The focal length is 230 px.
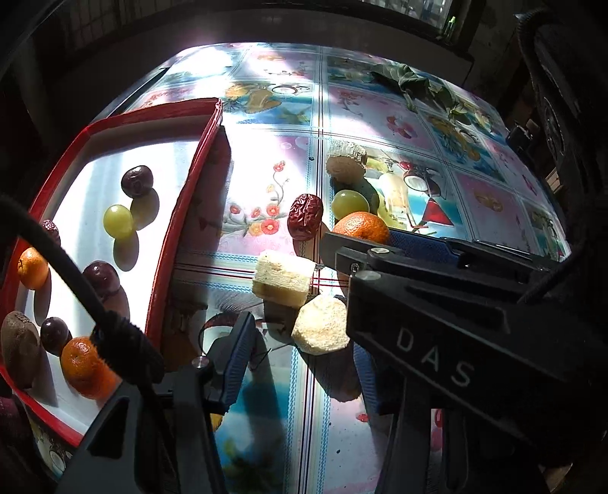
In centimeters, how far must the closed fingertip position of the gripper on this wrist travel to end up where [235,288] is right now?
4.2

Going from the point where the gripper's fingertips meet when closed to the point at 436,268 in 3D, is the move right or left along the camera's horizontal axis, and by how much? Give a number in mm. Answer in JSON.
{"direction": "right", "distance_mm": 39}

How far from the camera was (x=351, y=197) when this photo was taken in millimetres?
144

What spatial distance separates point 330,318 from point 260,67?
0.39m

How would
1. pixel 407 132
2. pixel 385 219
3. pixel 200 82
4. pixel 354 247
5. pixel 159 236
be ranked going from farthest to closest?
pixel 200 82
pixel 407 132
pixel 385 219
pixel 159 236
pixel 354 247

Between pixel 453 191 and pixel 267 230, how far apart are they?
0.18 metres

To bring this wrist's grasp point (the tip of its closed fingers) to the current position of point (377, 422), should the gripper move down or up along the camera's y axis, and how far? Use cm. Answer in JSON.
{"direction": "down", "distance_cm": 5.9}

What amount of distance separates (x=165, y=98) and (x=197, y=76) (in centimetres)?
8.1

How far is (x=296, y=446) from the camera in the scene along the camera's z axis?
95 millimetres

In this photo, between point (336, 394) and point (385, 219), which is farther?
point (385, 219)

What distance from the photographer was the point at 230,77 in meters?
0.27

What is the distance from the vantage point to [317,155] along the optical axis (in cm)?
18.9

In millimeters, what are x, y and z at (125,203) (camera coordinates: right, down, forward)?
(-144, -44, 149)

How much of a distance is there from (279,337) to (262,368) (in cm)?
1.9

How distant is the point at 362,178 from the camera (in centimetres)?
16.8

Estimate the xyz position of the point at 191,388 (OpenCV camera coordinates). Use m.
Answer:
(-0.036, 0.043, 0.062)

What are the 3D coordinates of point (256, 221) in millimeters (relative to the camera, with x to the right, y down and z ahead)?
(-30, -24, 154)

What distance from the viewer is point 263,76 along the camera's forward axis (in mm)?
268

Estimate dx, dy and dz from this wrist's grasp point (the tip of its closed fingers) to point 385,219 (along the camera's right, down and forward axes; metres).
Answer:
(0.063, -0.063, 0.035)

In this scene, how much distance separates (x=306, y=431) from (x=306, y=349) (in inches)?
1.94

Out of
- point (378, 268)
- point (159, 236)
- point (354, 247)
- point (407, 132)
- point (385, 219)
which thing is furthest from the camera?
point (407, 132)

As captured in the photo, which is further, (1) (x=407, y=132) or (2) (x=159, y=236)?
(1) (x=407, y=132)

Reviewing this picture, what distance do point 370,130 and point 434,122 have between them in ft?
0.47

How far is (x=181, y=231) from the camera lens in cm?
14.5

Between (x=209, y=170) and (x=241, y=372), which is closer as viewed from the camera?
(x=241, y=372)

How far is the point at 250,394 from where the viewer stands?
106 mm

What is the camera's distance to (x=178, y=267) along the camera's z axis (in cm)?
13.4
